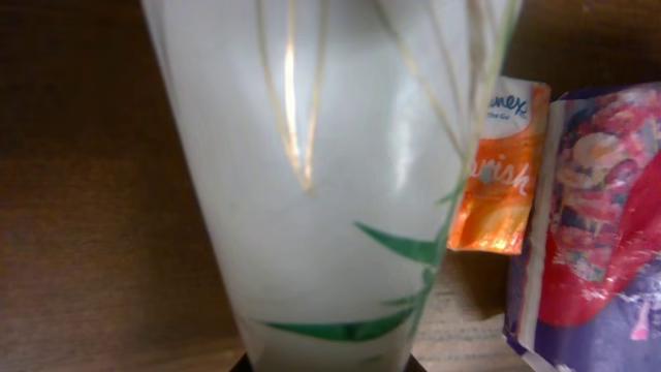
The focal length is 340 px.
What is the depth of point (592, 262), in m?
0.13
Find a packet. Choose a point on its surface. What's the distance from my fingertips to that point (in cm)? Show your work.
Where the fingertips would meet: at (328, 305), depth ≈ 9.5 cm
Packet: at (488, 230), depth ≈ 13.8 cm
Ahead = object depth - fingertip depth = 13.8 - 9.5 = 4.3 cm
Right of the fingertips ≈ 6.5 cm
Down from the fingertips ≈ -1.5 cm
Distance = √(ahead² + right² + down²) = √(4.3² + 6.5² + (-1.5)²) = 7.9 cm
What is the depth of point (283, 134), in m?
0.09
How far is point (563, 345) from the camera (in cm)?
13.5
